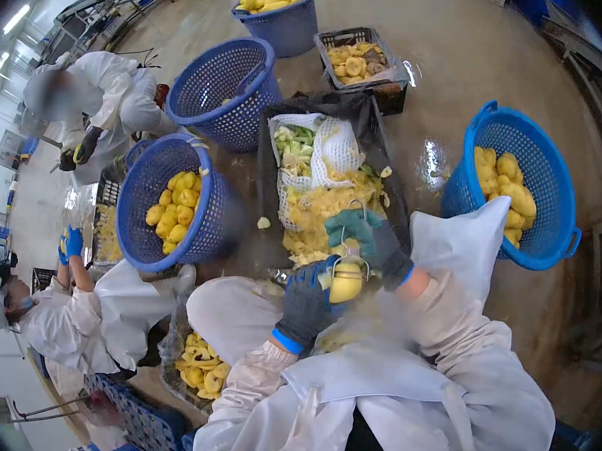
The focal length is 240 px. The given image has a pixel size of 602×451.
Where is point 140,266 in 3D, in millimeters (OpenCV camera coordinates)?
(-494, 126, 595)

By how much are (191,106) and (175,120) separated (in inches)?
7.52

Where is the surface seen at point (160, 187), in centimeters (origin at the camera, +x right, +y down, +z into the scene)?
(-56.5, -15.5, 82.2)

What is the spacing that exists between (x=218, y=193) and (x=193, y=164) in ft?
0.949

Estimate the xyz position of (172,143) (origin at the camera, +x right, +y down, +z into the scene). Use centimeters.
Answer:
(-48.5, -31.2, 75.5)

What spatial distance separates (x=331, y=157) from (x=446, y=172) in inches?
18.72

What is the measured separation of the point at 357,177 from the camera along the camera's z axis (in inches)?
25.82

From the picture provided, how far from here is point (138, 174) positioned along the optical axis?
713mm

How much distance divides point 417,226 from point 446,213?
30.4 centimetres

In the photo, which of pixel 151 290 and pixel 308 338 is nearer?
pixel 308 338

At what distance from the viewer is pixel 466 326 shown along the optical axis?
0.253 meters

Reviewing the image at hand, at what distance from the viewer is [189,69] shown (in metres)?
0.741

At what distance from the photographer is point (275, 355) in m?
0.333

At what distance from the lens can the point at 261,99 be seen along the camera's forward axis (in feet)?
2.341

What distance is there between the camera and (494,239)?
306mm

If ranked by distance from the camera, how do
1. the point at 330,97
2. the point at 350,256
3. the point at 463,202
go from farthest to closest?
the point at 330,97
the point at 463,202
the point at 350,256

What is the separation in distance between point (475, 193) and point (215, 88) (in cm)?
107.7

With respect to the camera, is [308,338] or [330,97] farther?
[330,97]

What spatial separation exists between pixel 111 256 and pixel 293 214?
0.784m

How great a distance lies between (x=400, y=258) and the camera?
315mm

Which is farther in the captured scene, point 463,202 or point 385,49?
point 385,49

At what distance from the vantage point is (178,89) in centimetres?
74.4

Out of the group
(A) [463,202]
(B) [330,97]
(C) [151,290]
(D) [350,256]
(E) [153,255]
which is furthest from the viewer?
(E) [153,255]
